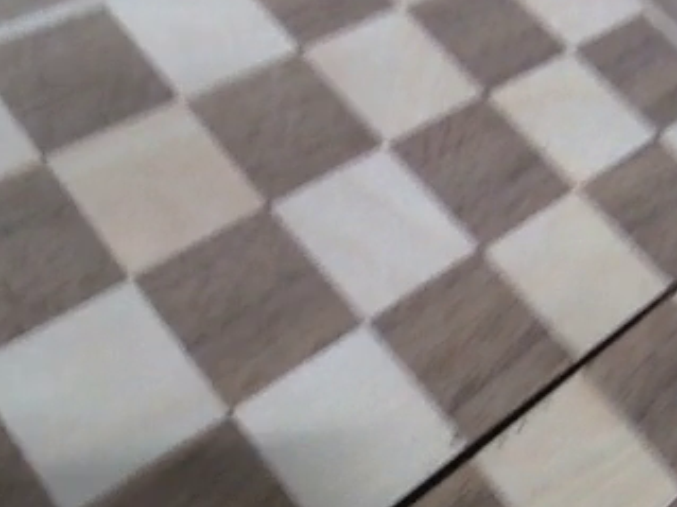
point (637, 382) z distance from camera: 16 centimetres.
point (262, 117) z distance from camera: 17 centimetres.
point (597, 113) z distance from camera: 20 centimetres.
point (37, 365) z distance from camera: 13 centimetres.
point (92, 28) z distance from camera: 17 centimetres.
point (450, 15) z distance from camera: 20 centimetres.
